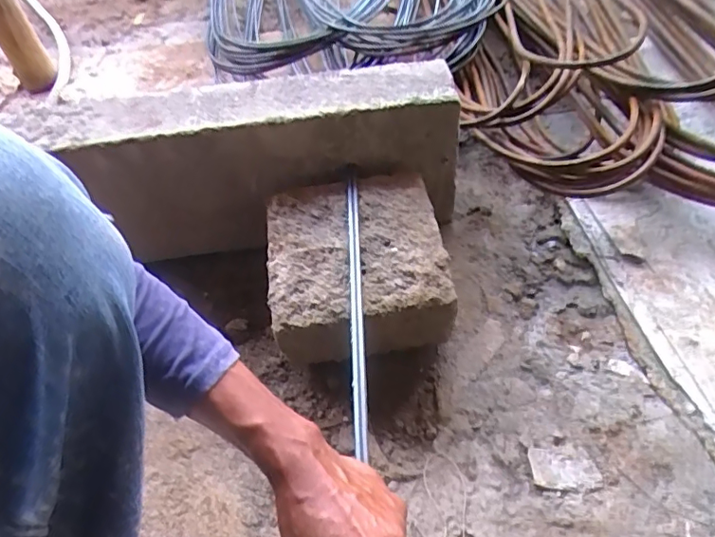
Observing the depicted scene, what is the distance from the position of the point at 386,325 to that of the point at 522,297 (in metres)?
0.208

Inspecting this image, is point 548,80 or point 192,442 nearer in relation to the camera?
point 192,442

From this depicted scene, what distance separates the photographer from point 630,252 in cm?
67.1

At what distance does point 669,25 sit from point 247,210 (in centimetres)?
77.7

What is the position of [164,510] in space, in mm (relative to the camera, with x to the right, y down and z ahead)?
(-191, 240, 535)

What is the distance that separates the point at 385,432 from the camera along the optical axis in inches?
24.50

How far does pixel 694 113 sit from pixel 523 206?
33.3cm

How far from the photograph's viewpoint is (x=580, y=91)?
818 millimetres

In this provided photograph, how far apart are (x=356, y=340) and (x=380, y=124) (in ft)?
0.872

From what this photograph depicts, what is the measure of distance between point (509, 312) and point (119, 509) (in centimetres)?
50.1

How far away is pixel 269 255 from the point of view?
0.609 meters

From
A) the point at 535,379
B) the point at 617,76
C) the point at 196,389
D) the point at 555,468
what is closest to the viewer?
the point at 196,389

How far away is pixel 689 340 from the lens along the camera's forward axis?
595 mm

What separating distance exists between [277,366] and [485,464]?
10.51 inches

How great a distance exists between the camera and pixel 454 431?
59.7cm

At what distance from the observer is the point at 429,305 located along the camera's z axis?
1.859 feet

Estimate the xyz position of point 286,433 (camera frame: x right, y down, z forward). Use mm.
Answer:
(-54, 125, 410)

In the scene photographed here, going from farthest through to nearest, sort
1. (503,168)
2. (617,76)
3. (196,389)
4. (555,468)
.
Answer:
1. (503,168)
2. (617,76)
3. (555,468)
4. (196,389)

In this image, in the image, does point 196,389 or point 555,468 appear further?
point 555,468

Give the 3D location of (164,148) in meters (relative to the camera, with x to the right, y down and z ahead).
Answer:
(-0.231, -0.144, 0.648)

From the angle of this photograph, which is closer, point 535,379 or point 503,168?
point 535,379

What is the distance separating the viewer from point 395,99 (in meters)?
0.627

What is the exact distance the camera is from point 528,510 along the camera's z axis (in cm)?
53.2
